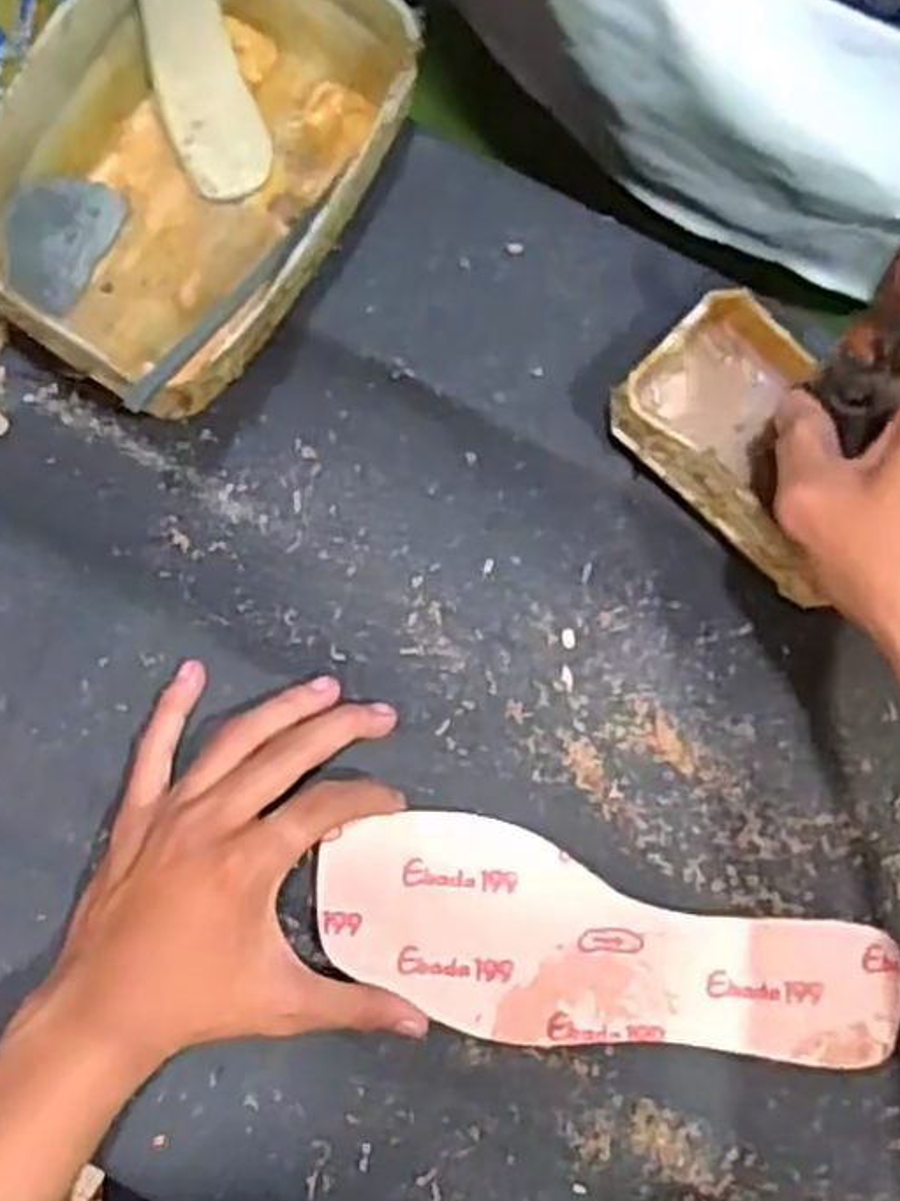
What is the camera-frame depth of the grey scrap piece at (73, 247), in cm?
46.9
